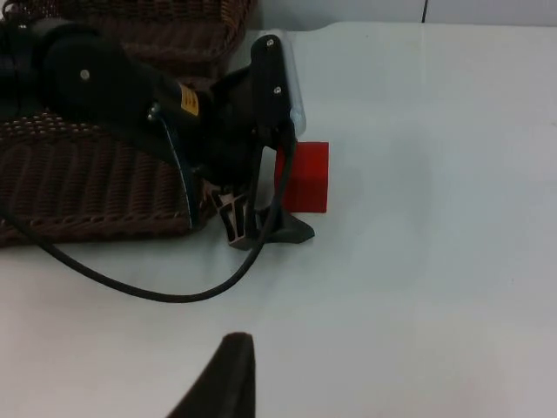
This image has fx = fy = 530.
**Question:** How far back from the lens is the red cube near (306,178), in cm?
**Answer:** 47.3

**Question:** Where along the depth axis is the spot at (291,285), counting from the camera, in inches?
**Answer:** 17.9

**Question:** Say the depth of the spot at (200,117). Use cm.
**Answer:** 37.7

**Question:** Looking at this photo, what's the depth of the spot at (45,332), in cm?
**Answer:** 43.6

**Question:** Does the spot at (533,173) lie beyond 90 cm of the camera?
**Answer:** No

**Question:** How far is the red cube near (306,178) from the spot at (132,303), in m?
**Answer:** 0.185

